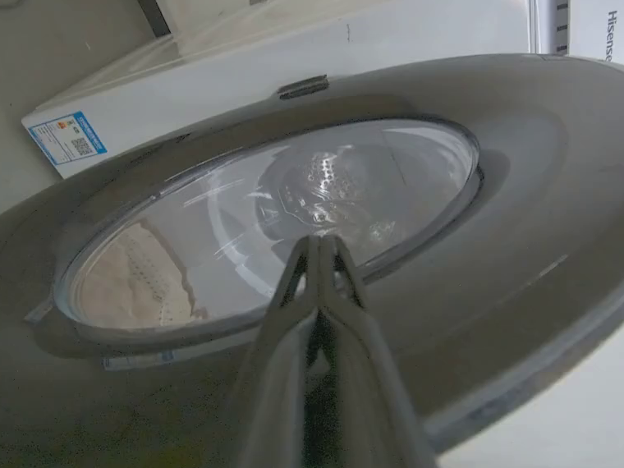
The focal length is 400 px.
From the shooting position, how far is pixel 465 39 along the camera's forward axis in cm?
49.1

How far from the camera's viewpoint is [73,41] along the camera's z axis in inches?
29.02

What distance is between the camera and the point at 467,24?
483mm

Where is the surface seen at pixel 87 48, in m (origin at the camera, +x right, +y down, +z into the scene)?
(-0.431, -0.355, 0.767)

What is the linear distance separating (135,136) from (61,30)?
1.038ft

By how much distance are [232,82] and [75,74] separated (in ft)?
1.307

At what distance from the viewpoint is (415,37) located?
0.491 metres

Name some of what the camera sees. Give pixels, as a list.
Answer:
- glossy door [569,176]

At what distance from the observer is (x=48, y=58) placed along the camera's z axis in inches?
27.03

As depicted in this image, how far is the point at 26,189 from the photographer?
0.633 meters

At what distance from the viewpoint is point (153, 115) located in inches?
22.46

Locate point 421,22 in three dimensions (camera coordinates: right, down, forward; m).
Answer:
(0.135, -0.262, 0.484)

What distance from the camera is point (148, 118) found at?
1.889 ft

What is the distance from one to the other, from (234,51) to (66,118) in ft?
0.943
